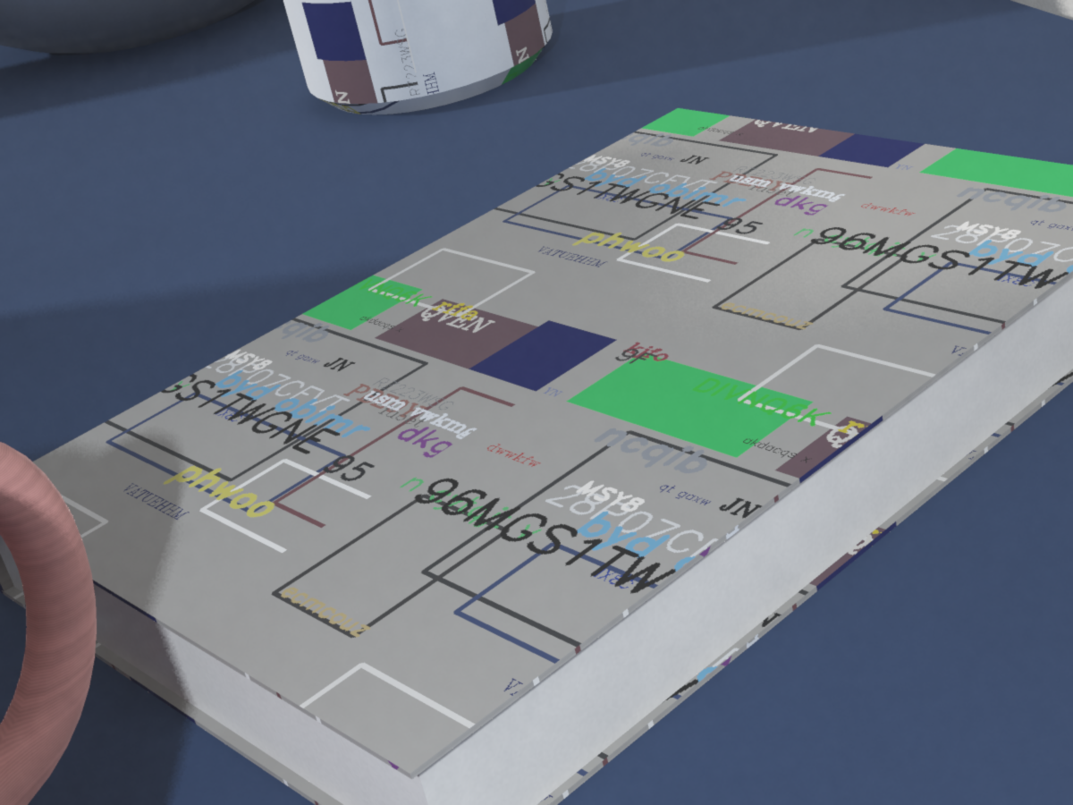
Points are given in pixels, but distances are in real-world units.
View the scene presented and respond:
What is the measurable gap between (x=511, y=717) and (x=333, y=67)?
1.085ft

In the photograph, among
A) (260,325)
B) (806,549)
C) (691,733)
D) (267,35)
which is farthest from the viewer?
(267,35)

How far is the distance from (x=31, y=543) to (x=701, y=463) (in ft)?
0.337

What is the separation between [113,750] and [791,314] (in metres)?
0.140

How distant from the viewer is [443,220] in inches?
17.60

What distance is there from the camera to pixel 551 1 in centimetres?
60.6

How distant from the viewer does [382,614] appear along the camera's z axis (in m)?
0.256

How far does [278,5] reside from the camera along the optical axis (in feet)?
2.239

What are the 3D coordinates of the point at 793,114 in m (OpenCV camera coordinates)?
(0.069, -0.077, 0.461)

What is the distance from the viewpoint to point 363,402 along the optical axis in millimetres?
318

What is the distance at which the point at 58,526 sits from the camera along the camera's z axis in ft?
0.798

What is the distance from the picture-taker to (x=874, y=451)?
0.918 feet

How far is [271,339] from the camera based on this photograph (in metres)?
0.351

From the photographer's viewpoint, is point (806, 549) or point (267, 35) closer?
point (806, 549)

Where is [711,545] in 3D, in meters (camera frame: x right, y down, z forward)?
(0.026, 0.021, 0.254)

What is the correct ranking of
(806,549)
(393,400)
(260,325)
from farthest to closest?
(260,325)
(393,400)
(806,549)

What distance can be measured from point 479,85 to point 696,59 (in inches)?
2.60

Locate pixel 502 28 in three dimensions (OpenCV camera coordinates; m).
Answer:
(-0.010, -0.113, 0.523)

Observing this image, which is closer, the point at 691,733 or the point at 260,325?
the point at 691,733

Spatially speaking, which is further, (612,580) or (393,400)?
(393,400)

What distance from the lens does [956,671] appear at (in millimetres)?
251

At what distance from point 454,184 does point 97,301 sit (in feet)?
0.326

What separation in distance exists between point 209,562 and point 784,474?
9.3 centimetres
